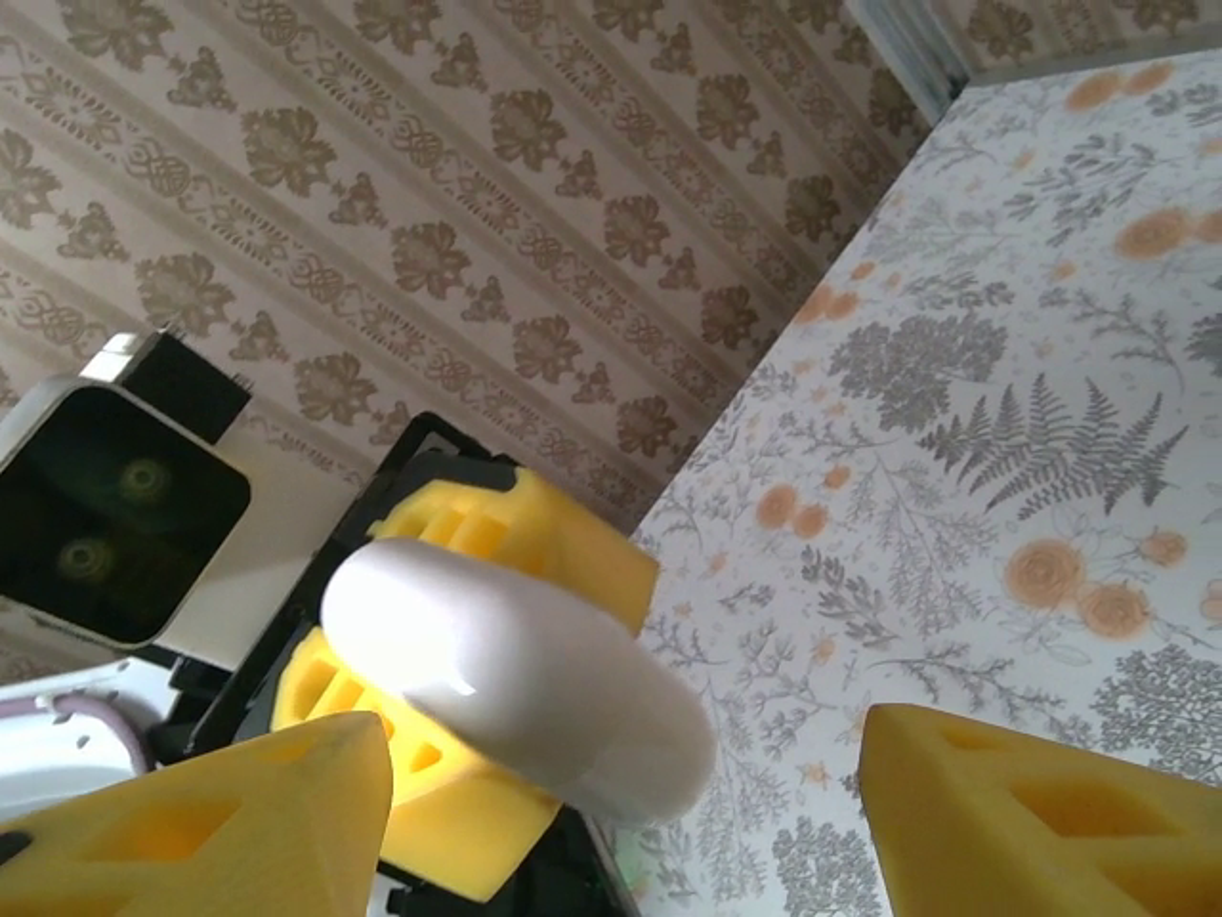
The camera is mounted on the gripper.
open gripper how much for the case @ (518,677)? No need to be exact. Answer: 2 cm
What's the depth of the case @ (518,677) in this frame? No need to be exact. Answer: 8 cm
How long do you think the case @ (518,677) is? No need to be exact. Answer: 6 cm
